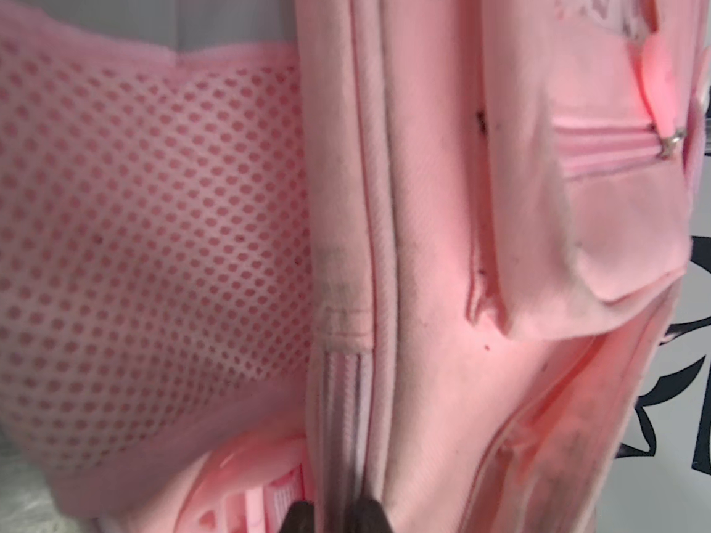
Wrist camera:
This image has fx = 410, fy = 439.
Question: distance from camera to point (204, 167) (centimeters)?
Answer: 7.4

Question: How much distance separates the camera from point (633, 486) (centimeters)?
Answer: 66.3

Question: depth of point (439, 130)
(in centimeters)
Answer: 7.7

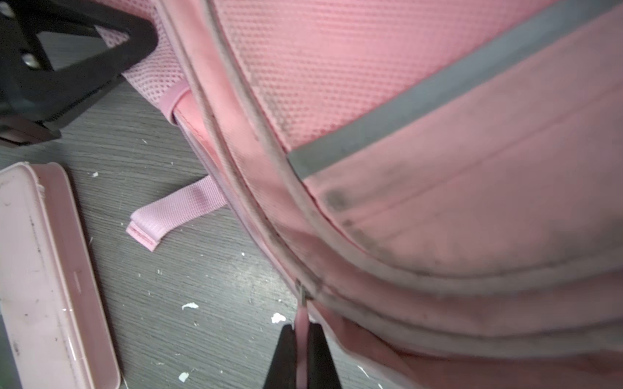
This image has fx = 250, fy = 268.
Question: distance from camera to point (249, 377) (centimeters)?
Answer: 18.6

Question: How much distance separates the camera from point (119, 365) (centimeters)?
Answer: 22.1

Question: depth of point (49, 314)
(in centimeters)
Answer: 19.4

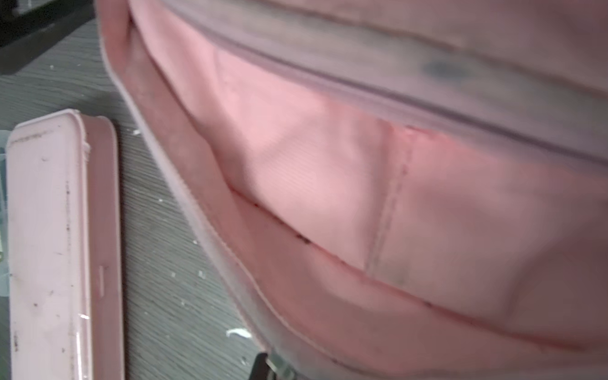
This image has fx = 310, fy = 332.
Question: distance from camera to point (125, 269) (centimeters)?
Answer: 19.5

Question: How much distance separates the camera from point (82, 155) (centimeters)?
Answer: 17.7

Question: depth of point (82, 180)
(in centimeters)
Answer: 17.6

